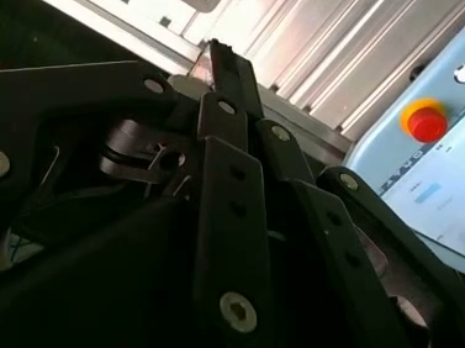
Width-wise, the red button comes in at 1.2 inches.
